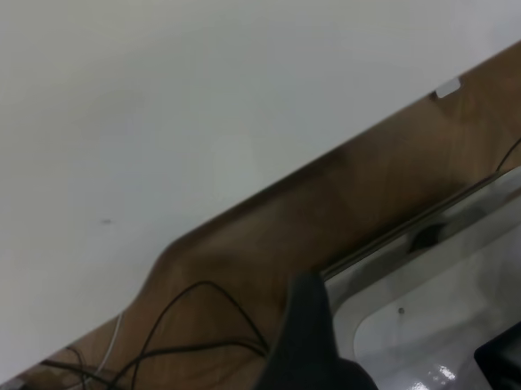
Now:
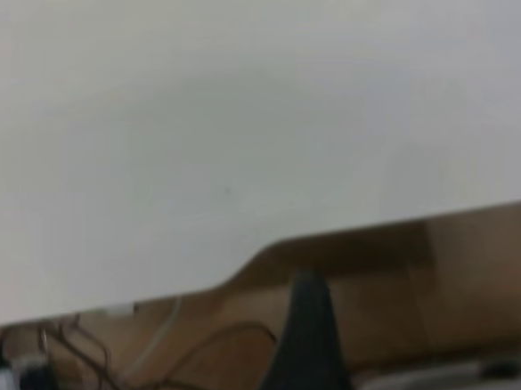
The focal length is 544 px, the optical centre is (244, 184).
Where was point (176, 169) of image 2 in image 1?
[23, 224]
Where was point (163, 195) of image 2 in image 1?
[19, 255]
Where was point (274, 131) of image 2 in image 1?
[111, 149]
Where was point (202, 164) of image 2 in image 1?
[48, 209]
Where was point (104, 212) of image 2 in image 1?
out of view
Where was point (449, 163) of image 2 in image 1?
[286, 124]
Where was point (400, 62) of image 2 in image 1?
[211, 38]
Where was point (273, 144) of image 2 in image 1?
[115, 163]
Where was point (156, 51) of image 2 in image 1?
out of view
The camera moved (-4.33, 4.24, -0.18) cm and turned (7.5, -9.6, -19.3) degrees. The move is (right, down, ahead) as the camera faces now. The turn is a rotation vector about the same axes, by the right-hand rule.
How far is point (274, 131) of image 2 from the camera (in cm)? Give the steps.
In image 1: (111, 149)
Lens distortion: small
With the camera's turn undone = (111, 149) rotated by (-7.5, 9.6, 19.3) degrees = (210, 193)
Parallax in x = 210 - 274 = -64 px
Pixels from centre = 210 - 244 = -34 px
Depth = (focal length * move right - pixels from centre * move ahead) / parallax = (544 * (-4.33) - (-34) * (-0.18)) / (-64) = (-2355.52 - 6.12) / (-64) = -2361.64 / (-64) = 36.9 cm
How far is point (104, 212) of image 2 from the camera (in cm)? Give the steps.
In image 1: out of view, so can't triangulate
Depth ≈ 35.2 cm
